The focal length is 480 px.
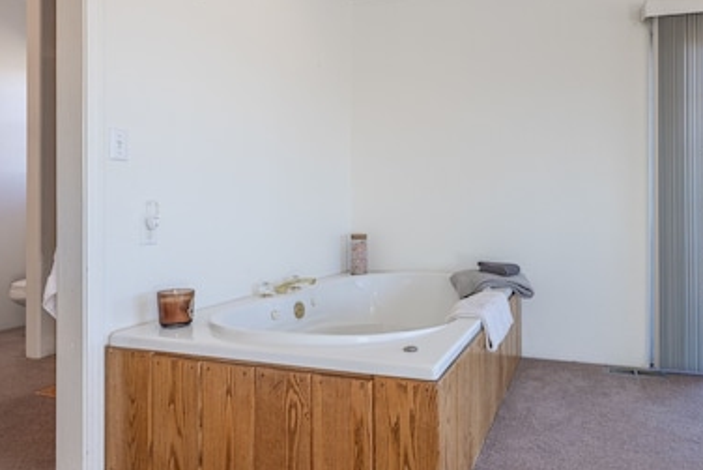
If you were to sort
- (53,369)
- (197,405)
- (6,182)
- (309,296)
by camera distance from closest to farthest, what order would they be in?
1. (197,405)
2. (309,296)
3. (53,369)
4. (6,182)

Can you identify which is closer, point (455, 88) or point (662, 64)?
point (662, 64)

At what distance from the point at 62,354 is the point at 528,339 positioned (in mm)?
2256

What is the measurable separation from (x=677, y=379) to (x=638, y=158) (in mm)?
1226

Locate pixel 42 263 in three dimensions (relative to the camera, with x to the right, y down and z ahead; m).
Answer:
(-1.47, 0.13, 2.73)

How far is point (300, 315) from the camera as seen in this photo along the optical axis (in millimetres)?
2545

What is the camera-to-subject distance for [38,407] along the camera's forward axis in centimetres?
252

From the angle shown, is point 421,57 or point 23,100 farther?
point 23,100

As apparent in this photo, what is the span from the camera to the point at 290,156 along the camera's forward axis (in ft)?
8.93

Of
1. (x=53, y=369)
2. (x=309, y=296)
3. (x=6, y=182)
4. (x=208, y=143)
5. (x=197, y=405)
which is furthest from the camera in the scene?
(x=6, y=182)

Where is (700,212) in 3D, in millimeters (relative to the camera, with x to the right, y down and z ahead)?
(1882, -118, 2276)

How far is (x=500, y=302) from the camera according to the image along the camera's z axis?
2.08m

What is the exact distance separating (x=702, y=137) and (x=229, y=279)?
8.23 ft

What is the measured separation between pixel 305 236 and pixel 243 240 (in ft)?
1.70

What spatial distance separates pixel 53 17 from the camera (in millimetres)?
2721

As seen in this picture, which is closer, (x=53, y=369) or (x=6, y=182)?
(x=53, y=369)

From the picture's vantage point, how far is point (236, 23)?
2.31 metres

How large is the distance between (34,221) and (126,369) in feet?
4.39

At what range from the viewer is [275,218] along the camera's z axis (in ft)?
8.63

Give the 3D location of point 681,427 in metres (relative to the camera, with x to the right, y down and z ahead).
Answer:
(1.38, 0.81, 1.82)

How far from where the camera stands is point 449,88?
2975mm

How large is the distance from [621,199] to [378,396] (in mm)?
1970

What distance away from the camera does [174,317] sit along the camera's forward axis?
6.11ft
